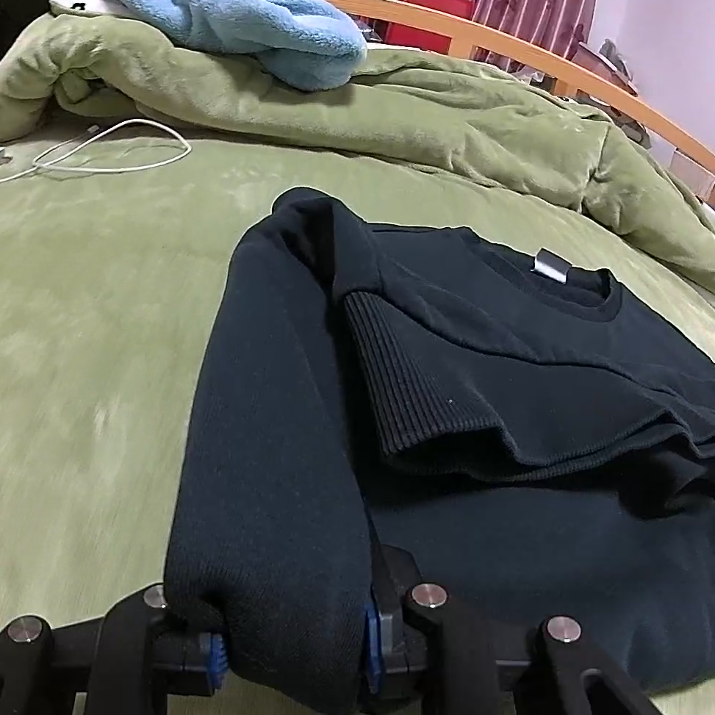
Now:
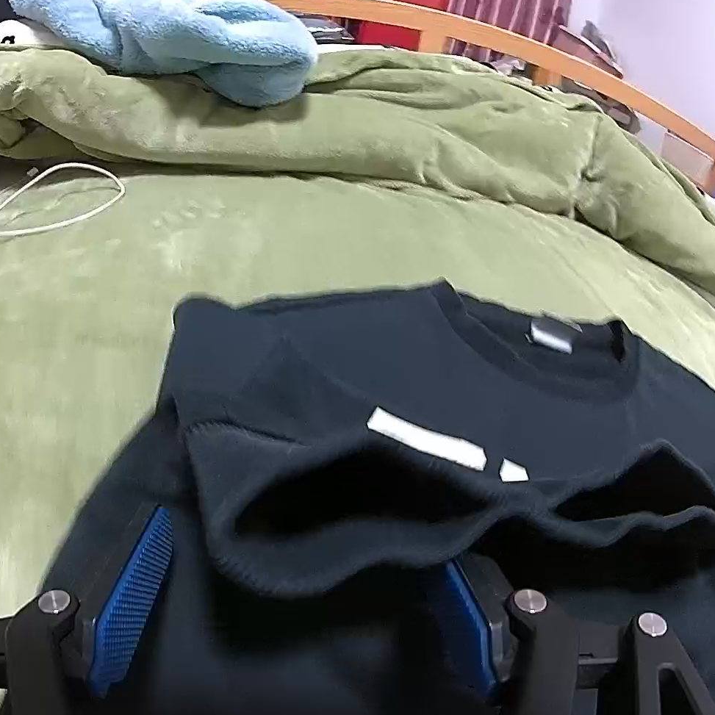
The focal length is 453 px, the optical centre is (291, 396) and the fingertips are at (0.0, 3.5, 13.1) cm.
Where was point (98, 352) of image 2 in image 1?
[192, 260]
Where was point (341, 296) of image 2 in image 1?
[390, 227]
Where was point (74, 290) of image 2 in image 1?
[160, 217]
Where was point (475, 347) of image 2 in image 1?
[489, 264]
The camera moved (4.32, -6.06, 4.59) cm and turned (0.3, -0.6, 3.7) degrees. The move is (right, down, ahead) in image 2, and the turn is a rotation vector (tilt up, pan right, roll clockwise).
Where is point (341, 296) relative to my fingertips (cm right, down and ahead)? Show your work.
Match in image 1: (390, 227)
Lens distortion: too large to triangulate
Estimated depth ≈ 29.1 cm
Right of the camera ≈ 3.3 cm
Down from the camera ≈ -6.6 cm
Offset = (right, down, depth) - fingertips = (3.3, -6.6, 29.1) - (0.0, 3.5, 13.1) = (3.3, -10.1, 16.0) cm
Would closing now pinch that exact spot? no
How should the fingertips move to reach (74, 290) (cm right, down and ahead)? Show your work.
Match in image 1: (160, 217)
Lens distortion: too large to triangulate
Estimated depth ≈ 29.1 cm
Right of the camera ≈ -15.5 cm
Down from the camera ≈ -7.6 cm
Offset = (right, down, depth) - fingertips = (-15.5, -7.6, 29.1) - (0.0, 3.5, 13.1) = (-15.5, -11.1, 16.0) cm
Would closing now pinch that exact spot? no
